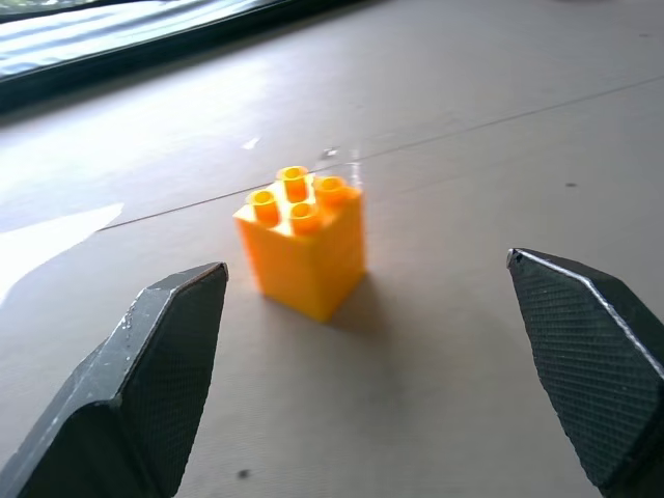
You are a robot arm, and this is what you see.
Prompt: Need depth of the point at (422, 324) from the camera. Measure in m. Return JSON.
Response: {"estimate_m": 0.141}

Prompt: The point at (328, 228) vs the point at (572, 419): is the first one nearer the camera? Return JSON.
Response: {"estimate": false}

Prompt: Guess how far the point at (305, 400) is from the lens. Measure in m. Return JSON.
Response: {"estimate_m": 0.123}

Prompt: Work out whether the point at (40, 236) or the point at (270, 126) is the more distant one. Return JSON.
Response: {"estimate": "point at (270, 126)"}

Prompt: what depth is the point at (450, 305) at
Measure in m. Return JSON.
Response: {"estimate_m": 0.146}

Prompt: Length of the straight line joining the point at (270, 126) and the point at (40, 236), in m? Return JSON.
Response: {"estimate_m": 0.148}

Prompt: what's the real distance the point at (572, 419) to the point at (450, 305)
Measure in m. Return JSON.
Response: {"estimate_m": 0.071}

